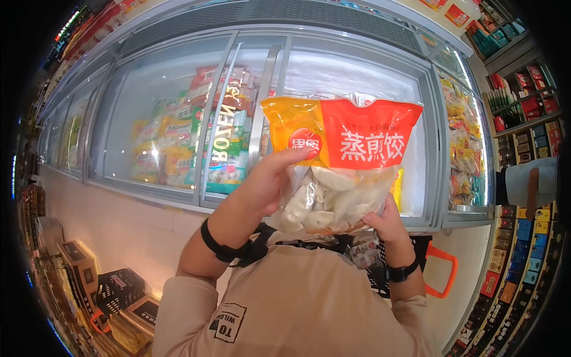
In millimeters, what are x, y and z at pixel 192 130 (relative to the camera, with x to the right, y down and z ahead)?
(-442, -238, 701)

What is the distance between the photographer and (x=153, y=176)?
0.731 meters

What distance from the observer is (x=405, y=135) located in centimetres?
23.1

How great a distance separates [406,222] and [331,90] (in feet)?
2.379

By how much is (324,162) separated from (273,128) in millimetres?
84

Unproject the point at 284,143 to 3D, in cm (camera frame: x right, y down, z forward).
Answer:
(-1.1, -5.3, 23.9)

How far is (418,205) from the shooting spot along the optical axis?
1.976 feet

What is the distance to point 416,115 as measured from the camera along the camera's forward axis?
0.691 ft

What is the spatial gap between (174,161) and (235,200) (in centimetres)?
77.2

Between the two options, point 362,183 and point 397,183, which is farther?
point 397,183

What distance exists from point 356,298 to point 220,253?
230 millimetres

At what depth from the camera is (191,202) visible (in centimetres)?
49.2

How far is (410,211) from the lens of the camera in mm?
647

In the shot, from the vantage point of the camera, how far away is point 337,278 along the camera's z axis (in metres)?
0.276

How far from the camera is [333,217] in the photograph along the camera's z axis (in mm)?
262

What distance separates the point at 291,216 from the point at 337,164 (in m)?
0.096

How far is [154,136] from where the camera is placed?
2.310 feet

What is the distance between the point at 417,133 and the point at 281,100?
2.247 ft

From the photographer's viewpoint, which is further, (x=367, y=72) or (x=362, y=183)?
(x=367, y=72)

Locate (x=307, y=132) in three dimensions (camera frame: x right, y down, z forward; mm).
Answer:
(20, -68, 237)
